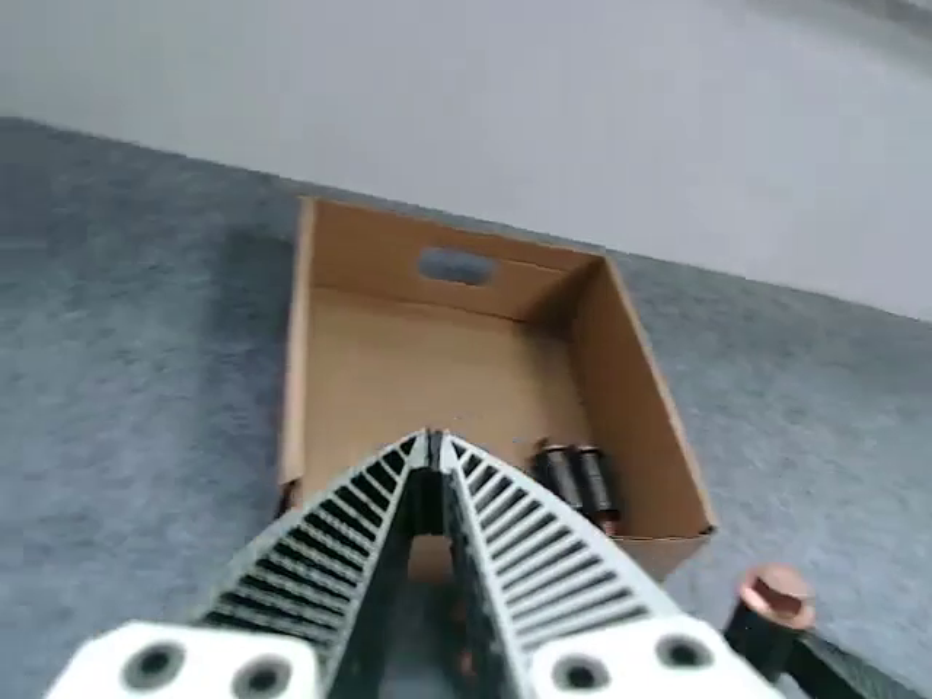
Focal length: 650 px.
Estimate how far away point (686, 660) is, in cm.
7.5
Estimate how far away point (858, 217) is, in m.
0.556
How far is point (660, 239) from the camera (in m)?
0.555
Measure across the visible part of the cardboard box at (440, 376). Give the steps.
Real size ≈ 18.5 cm
Edge pixels: (288, 345), (680, 427)
Apparent size = √((680 − 288)² + (427 − 345)²) = 400 px
